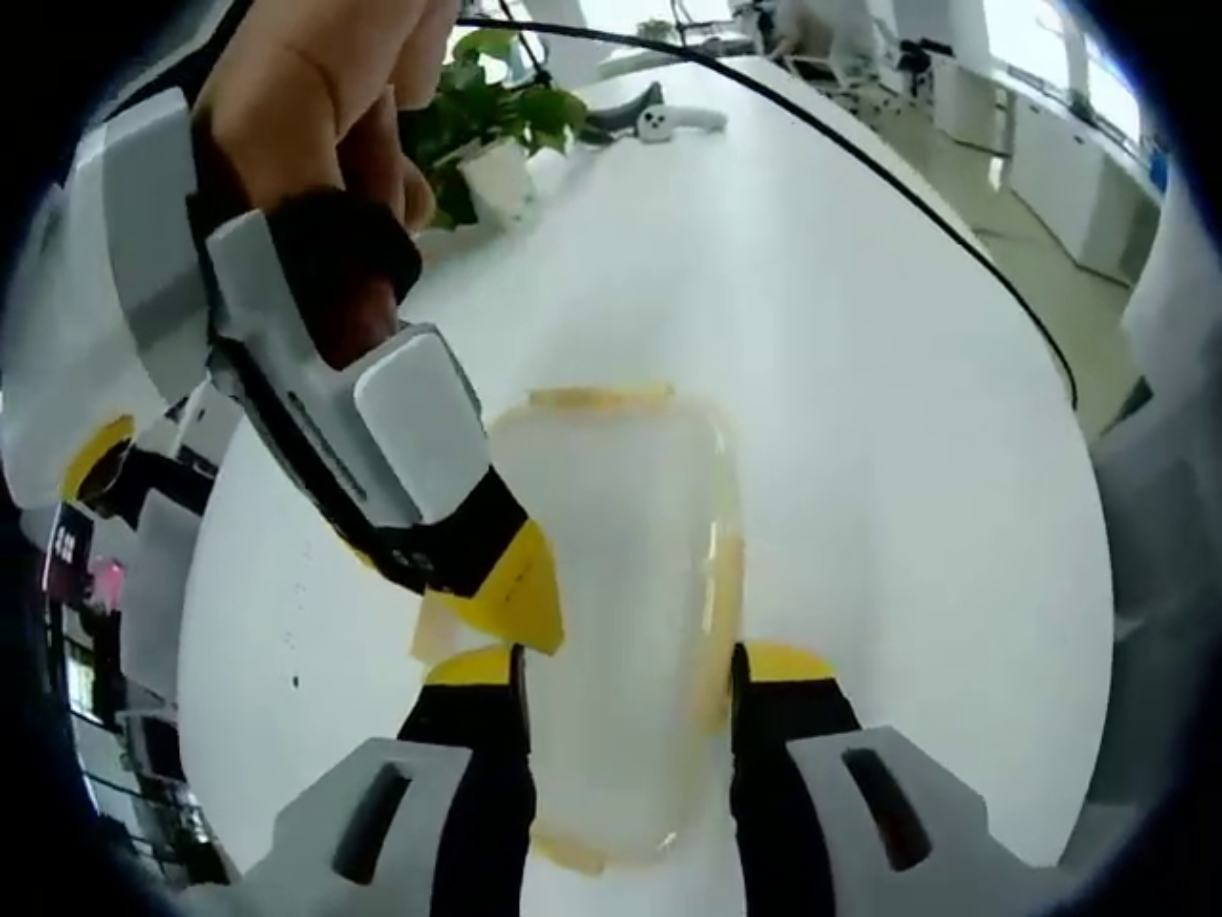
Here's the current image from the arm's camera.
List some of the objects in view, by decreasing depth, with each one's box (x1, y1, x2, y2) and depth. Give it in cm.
white game controller: [636, 103, 727, 143]; 44.3 cm
clear plastic tray: [412, 388, 743, 871]; 21.6 cm

